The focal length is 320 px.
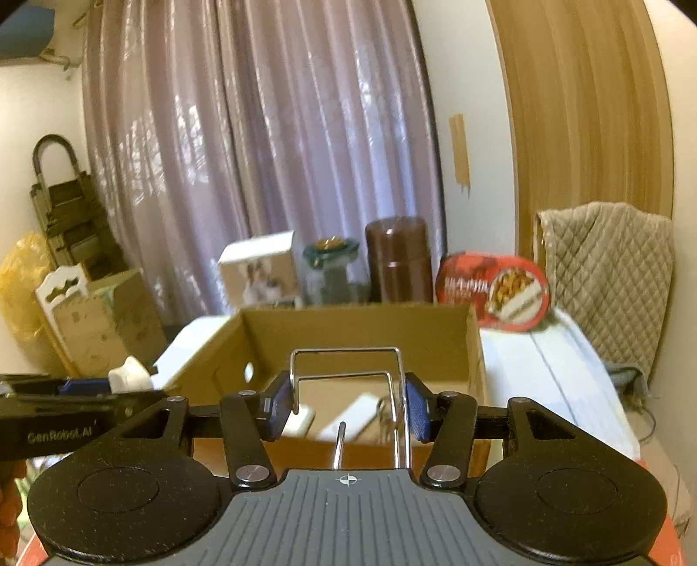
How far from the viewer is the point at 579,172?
500 millimetres

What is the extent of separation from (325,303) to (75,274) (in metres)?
1.38

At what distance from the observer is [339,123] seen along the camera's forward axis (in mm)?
1236

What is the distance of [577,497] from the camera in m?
0.04

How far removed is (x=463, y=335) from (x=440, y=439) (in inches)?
13.67

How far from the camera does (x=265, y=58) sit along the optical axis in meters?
1.10

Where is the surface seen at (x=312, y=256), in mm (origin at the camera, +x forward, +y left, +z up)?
(550, 61, 77)

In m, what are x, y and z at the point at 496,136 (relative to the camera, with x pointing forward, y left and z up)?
(0.581, -0.318, 0.354)

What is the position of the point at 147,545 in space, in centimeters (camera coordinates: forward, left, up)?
(3.3, 3.1, -3.8)

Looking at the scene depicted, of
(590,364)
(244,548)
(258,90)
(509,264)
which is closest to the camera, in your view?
(244,548)

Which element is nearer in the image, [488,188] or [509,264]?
[509,264]

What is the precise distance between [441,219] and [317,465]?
4.234 ft

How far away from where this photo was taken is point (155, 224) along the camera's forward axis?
150.2 cm

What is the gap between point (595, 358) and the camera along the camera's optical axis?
40.7 cm

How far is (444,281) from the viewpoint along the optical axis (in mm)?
565

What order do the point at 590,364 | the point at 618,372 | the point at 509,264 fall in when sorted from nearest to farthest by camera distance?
the point at 590,364 < the point at 509,264 < the point at 618,372

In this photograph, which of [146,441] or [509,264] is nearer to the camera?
[146,441]

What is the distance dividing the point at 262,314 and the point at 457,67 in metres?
0.83

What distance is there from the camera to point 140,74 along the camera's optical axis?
1.13m

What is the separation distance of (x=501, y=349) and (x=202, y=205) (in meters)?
1.47

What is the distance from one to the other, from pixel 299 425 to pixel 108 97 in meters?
1.99

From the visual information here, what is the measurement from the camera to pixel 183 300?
67.34 inches

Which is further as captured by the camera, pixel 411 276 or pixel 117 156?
pixel 117 156
